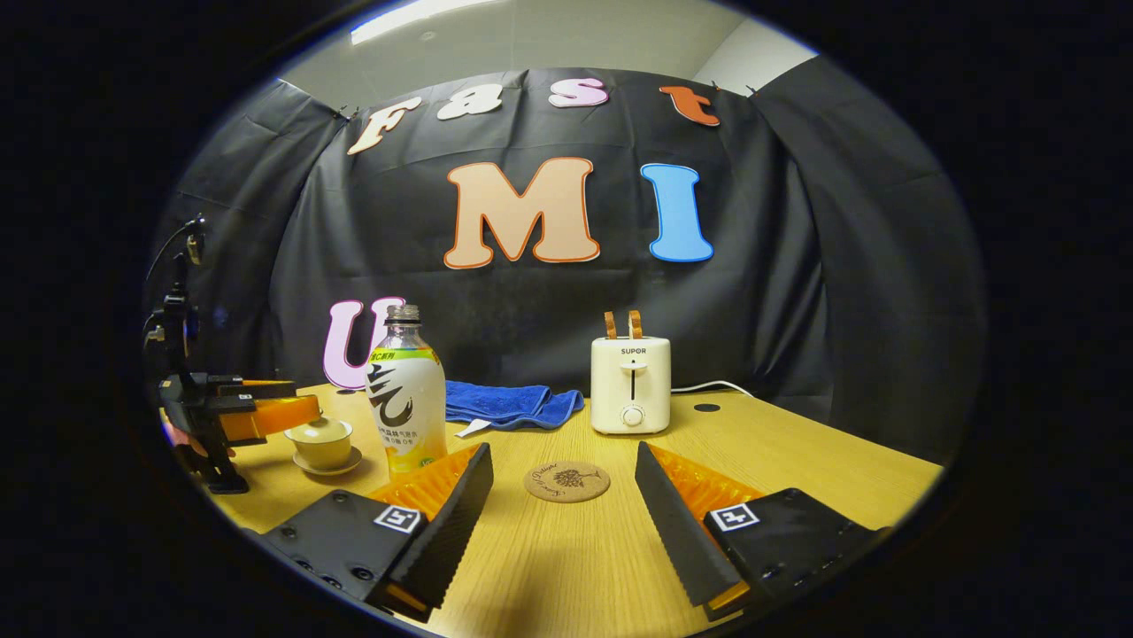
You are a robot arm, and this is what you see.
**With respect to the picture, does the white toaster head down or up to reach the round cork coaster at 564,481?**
down

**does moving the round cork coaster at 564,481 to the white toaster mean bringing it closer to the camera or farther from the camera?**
farther

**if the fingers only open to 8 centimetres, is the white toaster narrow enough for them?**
nope

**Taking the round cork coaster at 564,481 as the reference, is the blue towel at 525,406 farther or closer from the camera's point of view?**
farther

